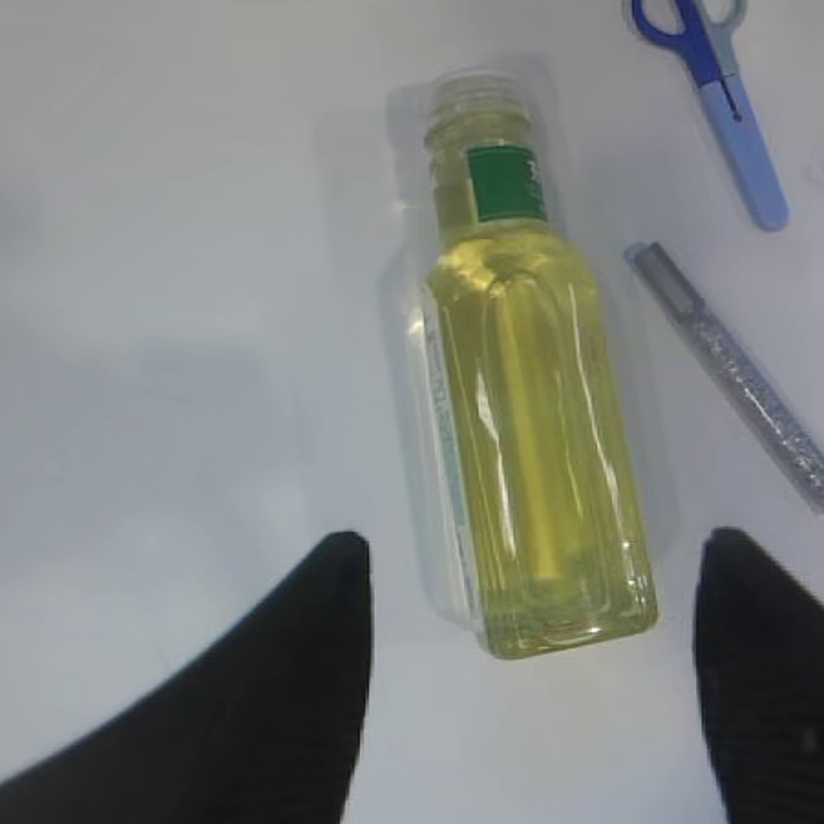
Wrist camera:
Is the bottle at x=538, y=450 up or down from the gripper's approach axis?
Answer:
Go down.
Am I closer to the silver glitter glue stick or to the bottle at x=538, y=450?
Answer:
I'd say the bottle.
